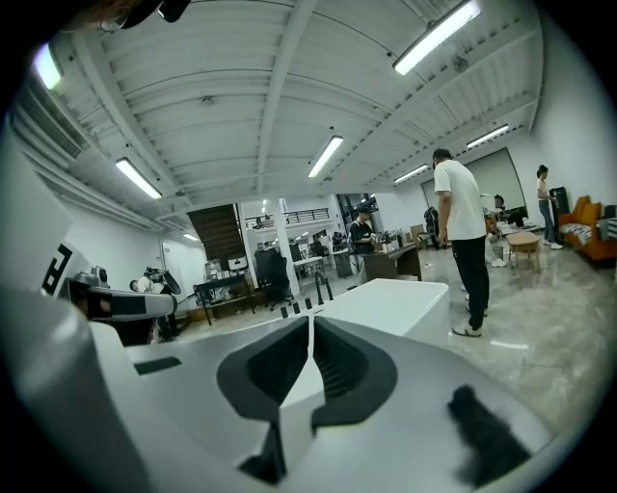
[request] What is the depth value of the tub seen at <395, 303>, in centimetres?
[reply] 88.0 centimetres, roughly.
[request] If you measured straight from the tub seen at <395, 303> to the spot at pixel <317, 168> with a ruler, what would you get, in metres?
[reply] 2.768 metres or so.
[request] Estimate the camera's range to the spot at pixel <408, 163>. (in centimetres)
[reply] 348.0 centimetres or so.
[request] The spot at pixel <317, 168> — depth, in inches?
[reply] Somewhere near 109.1 inches.
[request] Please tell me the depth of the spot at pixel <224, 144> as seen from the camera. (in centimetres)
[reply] 183.5 centimetres or so.
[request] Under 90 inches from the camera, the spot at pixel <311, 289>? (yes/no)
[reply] No.
